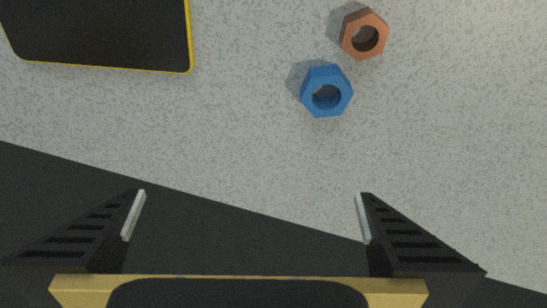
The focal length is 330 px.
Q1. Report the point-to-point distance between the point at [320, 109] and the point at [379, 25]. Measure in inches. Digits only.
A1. 3.1

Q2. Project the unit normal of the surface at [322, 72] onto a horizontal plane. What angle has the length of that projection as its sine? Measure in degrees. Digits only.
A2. 89

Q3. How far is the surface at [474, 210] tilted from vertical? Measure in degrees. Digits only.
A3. 90

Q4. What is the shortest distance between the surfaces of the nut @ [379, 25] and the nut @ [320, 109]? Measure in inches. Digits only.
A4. 0.6

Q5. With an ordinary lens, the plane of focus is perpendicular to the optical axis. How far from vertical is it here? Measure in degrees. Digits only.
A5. 50

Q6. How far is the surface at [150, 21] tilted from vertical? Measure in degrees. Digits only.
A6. 90

